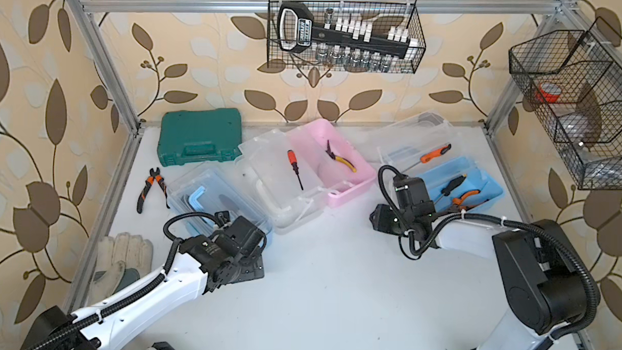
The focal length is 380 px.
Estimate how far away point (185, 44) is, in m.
1.040
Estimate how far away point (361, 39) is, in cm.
83.8
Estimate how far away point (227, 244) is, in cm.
65.2
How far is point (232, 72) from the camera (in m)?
1.103
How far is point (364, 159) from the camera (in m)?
1.049
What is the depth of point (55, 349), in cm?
46.2
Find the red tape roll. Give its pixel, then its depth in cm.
(549, 92), 81.9 cm
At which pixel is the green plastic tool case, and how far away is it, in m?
(188, 136), 1.158 m
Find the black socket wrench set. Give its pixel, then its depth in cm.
(340, 45), 88.2 cm
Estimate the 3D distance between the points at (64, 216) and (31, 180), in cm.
14.1
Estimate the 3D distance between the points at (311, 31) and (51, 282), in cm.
82.7
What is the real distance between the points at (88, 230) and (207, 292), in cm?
59.9
